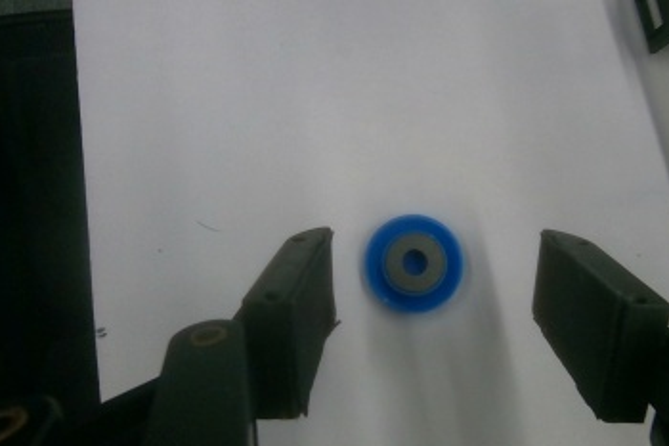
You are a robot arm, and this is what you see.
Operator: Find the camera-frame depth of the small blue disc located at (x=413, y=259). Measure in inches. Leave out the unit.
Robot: 5.0
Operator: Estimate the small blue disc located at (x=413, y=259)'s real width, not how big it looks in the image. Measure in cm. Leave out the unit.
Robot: 3.0
